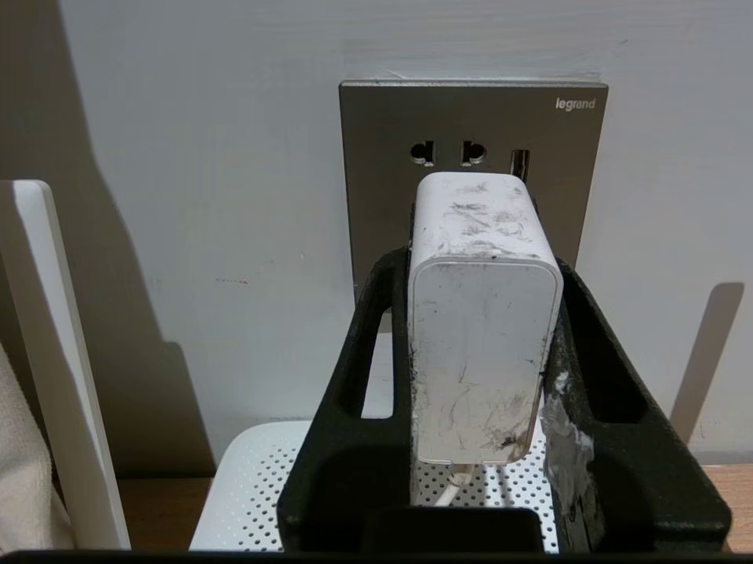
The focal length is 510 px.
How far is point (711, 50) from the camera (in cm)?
16.4
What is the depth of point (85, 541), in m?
0.155
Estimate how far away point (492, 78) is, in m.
0.166
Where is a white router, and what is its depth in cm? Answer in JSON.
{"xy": [261, 485], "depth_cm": 21.0}
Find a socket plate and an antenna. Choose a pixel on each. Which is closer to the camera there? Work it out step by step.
Socket plate: at (387, 156), depth: about 17.0 cm
Antenna: at (54, 352), depth: about 13.8 cm
Depths: 13.8 < 17.0
Closer: antenna
